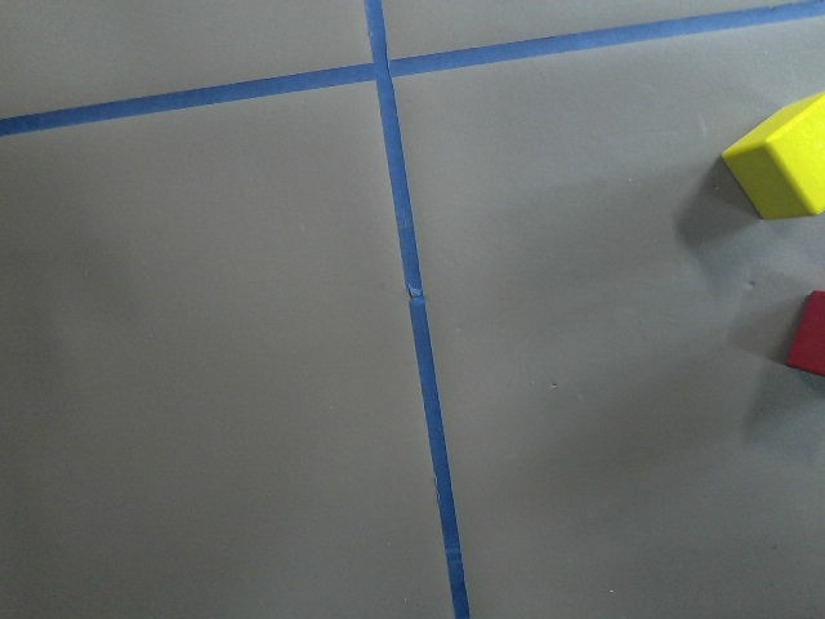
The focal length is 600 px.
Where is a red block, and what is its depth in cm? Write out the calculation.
Position in the image: (806, 355)
Endpoints: (805, 304), (805, 370)
Size in pixels = 370 − 304 = 66 px
Physical size ≈ 4.2 cm
Distance = focal length × physical size / size in pixels = 600 × 4.2 / 66 = 38.2 cm
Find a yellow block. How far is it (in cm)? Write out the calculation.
Position in the image: (777, 161)
Endpoints: (773, 115), (773, 217)
Size in pixels = 217 − 115 = 102 px
Physical size ≈ 5.8 cm
Distance = focal length × physical size / size in pixels = 600 × 5.8 / 102 = 34.1 cm
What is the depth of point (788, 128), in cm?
31.4
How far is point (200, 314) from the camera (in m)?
0.364
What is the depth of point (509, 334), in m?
0.368
